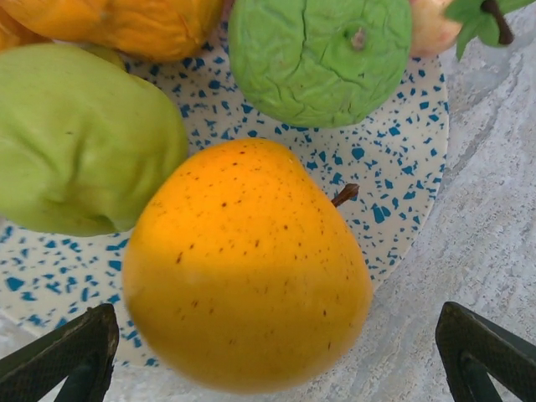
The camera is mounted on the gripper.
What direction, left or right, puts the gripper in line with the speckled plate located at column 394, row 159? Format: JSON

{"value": "right"}

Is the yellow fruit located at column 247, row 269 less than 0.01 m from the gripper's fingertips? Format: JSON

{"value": false}

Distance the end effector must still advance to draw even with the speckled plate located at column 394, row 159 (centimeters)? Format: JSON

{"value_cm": 9}

